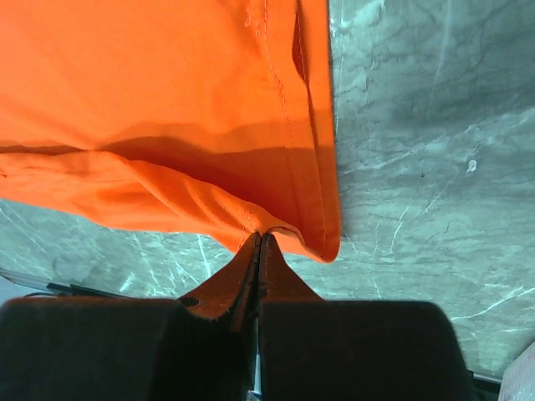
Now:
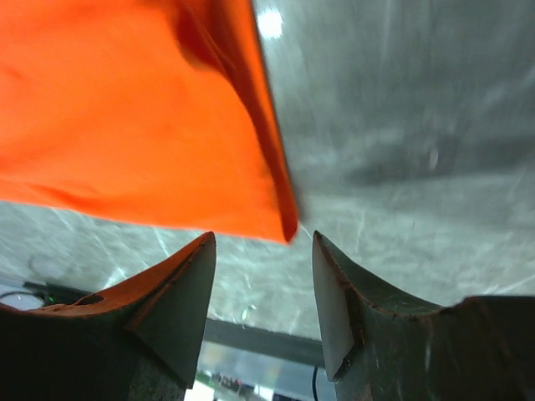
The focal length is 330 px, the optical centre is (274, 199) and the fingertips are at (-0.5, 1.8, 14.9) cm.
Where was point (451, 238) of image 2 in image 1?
[482, 240]
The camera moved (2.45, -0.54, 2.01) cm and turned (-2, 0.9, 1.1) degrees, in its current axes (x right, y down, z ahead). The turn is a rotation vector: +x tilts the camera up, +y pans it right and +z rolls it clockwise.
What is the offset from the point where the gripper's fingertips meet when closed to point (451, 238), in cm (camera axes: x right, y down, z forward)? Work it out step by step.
In image 1: (482, 240)
Lens distortion: small
With the camera's turn undone = (482, 240) rotated by (2, -0.9, -1.1) degrees = (475, 224)
Shift in x = 475 - 451 = 24 px
Pixels from centre = 475 - 274 = 201 px
Depth = (focal length * move right - pixels from centre * move ahead) / shift = (330 * 2.45 - 201 * 2.01) / 24 = (808.5 - 404.01) / 24 = 404.49 / 24 = 16.9 cm
Right of the camera = (x - centre x) * depth / focal length = (451 - 274) * 16.9 / 330 = 9.1 cm
Down from the camera = (y - centre y) * depth / focal length = (238 - 199) * 16.9 / 330 = 2.0 cm
From the fingertips = (right, down, depth) - fingertips = (9.1, 2.0, 16.9) - (-0.5, 1.8, 14.9) = (9.6, 0.2, 2.0) cm
Between the fingers? no
